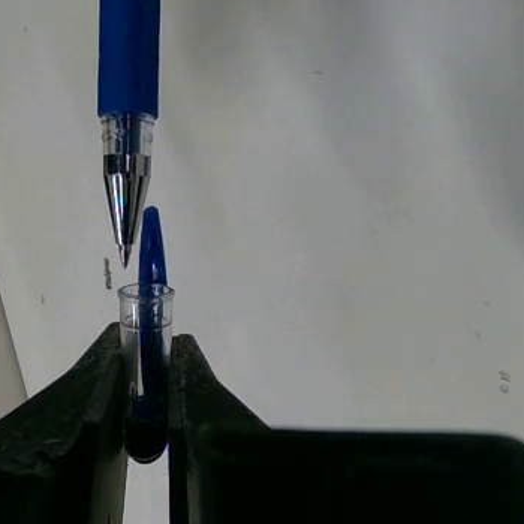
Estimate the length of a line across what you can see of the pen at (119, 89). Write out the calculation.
Physical span ≈ 1.0 cm
Edge pixels: (97, 89), (157, 90)
Apparent span = √((157 - 97)² + (90 - 89)²) = 60 px
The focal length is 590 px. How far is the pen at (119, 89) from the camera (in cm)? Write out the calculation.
Distance from the camera = focal length × physical span / apparent span = 590 × 1.0 / 60 = 9.8 cm
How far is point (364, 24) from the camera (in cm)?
25.9
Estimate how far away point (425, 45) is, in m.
0.238
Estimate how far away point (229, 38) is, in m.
0.333
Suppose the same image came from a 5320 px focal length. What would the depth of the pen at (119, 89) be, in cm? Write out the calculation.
Distance from the camera = focal length × physical span / apparent span = 5320 × 1.0 / 60 = 88.7 cm
